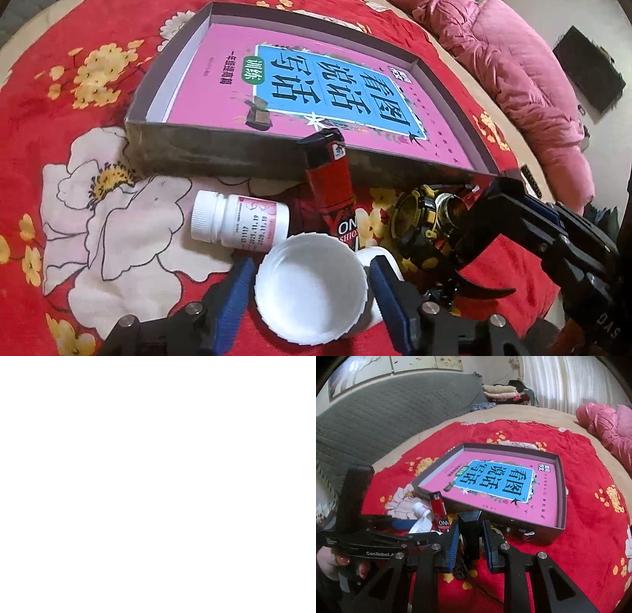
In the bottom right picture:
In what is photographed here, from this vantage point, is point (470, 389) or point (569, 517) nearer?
point (569, 517)

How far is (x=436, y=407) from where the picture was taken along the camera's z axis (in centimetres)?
84.4

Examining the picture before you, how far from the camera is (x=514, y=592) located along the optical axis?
0.040 m

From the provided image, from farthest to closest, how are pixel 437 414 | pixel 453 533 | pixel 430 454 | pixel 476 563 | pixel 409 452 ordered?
pixel 437 414 > pixel 409 452 > pixel 430 454 > pixel 476 563 > pixel 453 533

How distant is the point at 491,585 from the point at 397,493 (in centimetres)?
29.5

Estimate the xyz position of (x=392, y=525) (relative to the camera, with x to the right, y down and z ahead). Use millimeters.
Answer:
(-139, 59, 176)

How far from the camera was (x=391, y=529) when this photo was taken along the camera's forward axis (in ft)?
0.629

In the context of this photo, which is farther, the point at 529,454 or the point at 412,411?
the point at 412,411

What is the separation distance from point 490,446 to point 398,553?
350 mm

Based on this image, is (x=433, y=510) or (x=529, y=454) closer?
(x=433, y=510)

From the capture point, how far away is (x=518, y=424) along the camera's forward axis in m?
0.517

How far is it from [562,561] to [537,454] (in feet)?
0.868

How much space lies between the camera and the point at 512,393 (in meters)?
1.285

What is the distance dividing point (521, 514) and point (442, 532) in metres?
0.136

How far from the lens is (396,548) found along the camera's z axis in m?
0.098

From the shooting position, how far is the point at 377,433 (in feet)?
1.714

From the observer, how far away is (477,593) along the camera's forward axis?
0.379 feet

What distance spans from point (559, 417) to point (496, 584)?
1.262 meters

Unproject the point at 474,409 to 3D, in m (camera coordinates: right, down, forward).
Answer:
(0.035, -0.946, 1.186)

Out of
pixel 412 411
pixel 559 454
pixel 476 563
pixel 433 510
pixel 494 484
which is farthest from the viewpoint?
pixel 412 411

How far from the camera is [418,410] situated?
0.718m

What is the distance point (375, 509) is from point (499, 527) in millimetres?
326

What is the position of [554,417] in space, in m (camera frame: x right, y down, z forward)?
(0.694, -0.617, 0.707)
